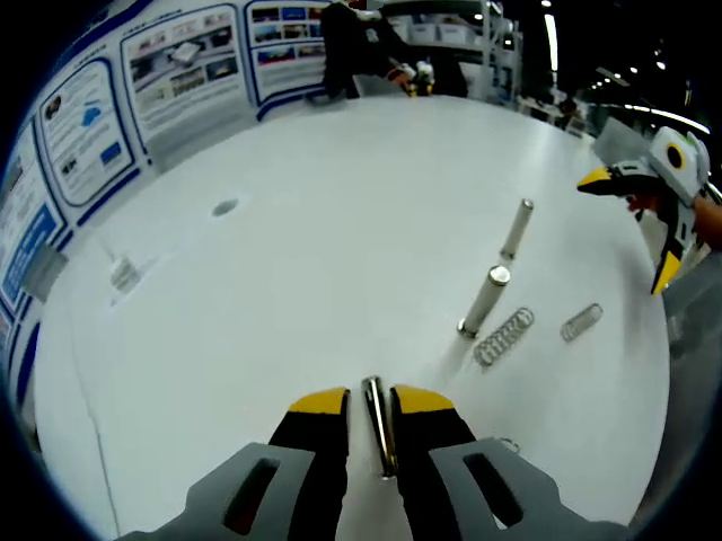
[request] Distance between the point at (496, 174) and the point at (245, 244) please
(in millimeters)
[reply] 362 millimetres
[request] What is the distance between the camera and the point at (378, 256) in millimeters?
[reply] 199 millimetres
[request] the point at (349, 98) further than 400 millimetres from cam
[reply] yep
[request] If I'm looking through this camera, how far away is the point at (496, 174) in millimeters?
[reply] 308 millimetres
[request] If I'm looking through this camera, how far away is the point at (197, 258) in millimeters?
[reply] 215 millimetres
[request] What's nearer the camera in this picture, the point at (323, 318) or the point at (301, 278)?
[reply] the point at (323, 318)
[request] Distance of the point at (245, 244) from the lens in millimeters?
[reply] 223 millimetres
